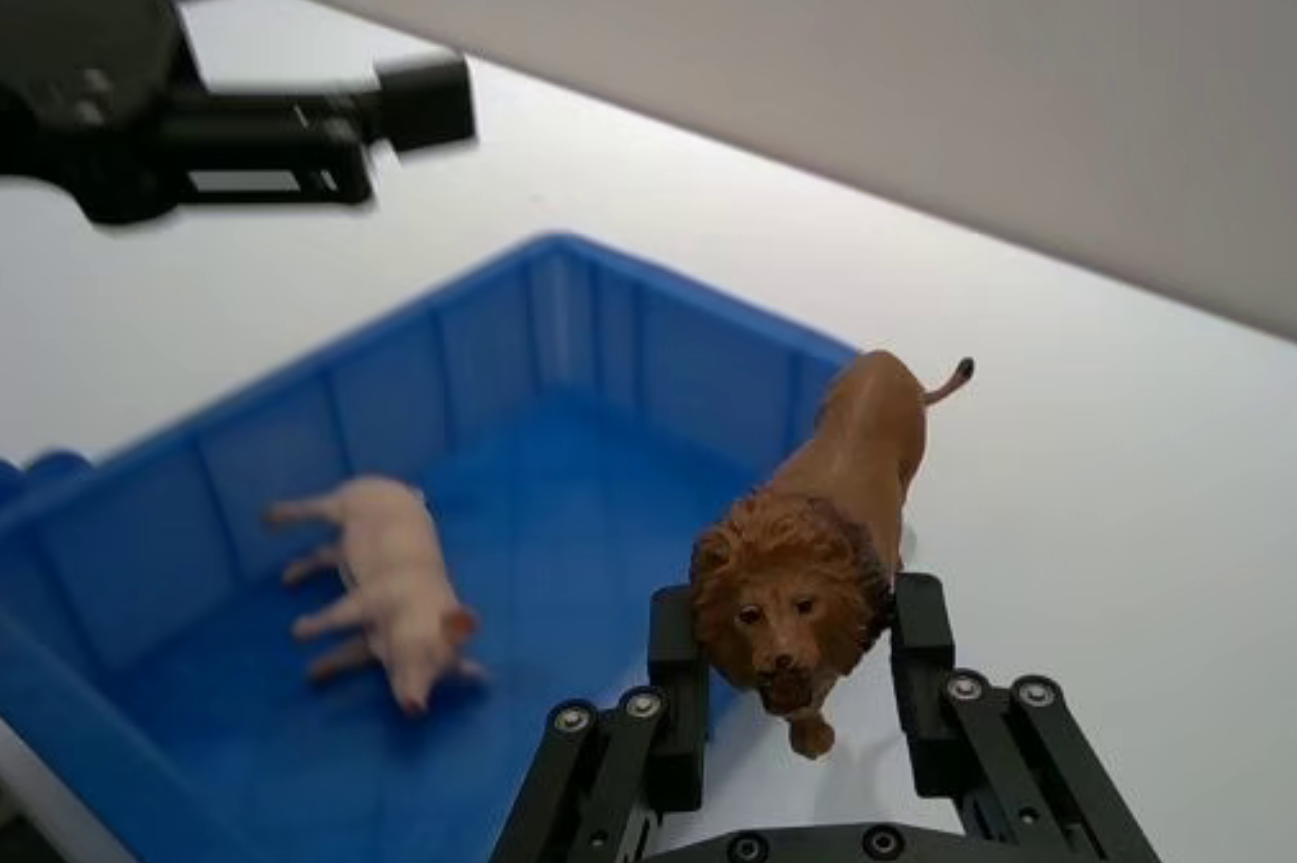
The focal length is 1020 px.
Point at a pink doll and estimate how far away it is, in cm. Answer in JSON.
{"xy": [376, 576], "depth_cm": 31.3}
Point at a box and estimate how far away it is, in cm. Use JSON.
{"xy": [183, 489], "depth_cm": 30.8}
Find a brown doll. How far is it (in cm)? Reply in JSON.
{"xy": [835, 509], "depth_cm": 17.0}
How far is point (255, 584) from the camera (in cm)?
34.0
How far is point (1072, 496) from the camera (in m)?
0.416
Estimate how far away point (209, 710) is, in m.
0.303
